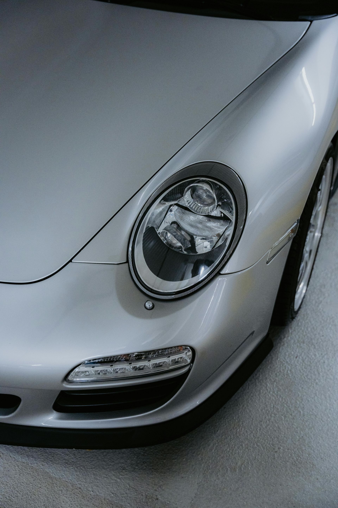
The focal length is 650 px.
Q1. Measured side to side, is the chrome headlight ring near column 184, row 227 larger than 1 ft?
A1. No.

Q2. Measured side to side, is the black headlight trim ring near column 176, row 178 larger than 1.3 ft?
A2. No.

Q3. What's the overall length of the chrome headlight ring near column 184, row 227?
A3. Approx. 1.1 ft.

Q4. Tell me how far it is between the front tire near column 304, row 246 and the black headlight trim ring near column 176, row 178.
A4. Approx. 1.7 ft.

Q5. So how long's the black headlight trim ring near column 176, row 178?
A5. Approx. 1.1 ft.

